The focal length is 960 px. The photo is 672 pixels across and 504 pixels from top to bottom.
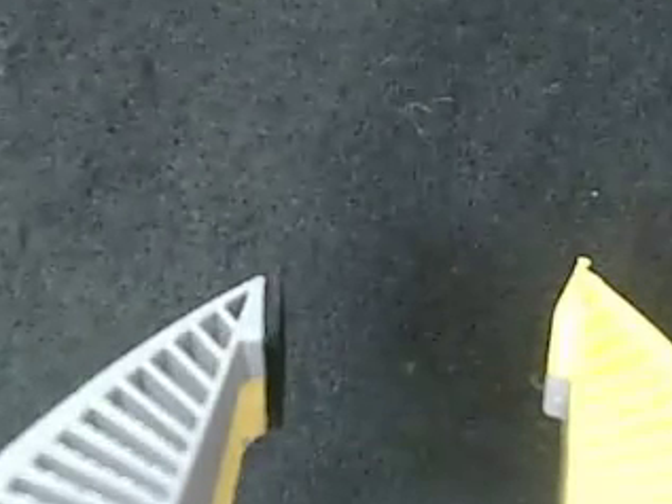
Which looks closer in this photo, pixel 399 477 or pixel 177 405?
pixel 177 405

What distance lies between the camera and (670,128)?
0.153 m

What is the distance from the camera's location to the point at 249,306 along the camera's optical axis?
0.396ft

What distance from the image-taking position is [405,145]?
15.5cm

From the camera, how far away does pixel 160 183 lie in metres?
0.157

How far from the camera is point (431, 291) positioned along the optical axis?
0.511 ft

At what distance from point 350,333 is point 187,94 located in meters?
0.047

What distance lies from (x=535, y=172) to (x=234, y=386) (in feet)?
0.221

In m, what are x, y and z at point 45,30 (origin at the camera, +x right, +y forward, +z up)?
(-0.048, 0.156, 0.037)

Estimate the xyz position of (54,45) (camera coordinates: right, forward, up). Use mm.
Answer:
(-47, 156, 34)

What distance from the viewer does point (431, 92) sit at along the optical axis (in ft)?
0.506

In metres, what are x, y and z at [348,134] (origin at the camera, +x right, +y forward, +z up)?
(0.002, 0.155, 0.019)

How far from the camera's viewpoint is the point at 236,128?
6.13 inches

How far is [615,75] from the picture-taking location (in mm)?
153

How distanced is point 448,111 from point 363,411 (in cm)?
5.0

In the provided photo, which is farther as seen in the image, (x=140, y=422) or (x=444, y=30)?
(x=444, y=30)

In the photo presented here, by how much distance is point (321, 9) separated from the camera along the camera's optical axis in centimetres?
15.4

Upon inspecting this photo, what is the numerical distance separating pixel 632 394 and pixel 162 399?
5.0cm

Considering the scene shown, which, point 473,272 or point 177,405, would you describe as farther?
point 473,272

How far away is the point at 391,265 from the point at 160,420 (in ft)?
0.204
